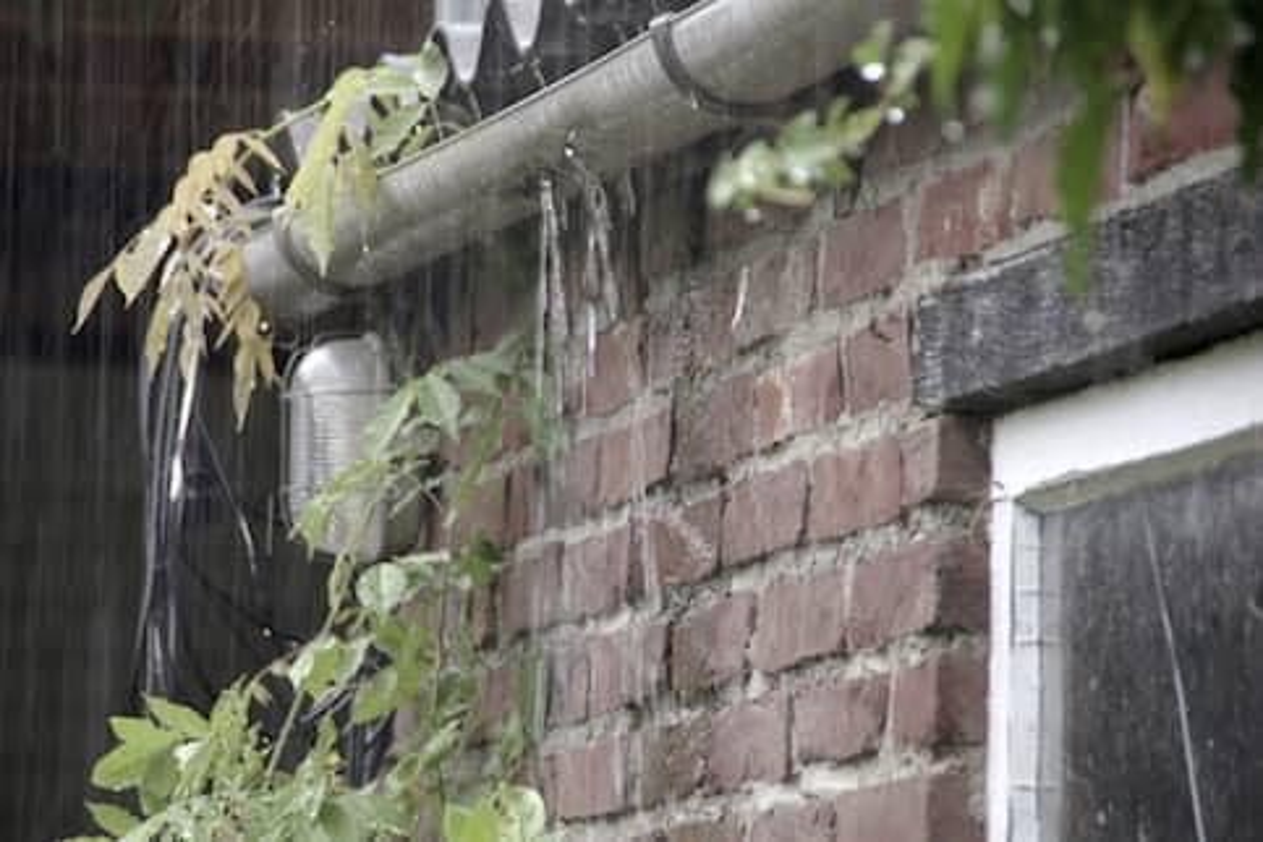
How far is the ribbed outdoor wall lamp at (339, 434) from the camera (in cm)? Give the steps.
Edge pixels: (323, 341), (371, 560)
True size: about 28.8 cm
Size in the image = sqrt((371 - 323)^2 + (560 - 341)^2) = 224 px
Focal length: about 5530 px
Depth = focal length * true size / size in the image = 5530 * 28.8 / 224 = 711.0 cm
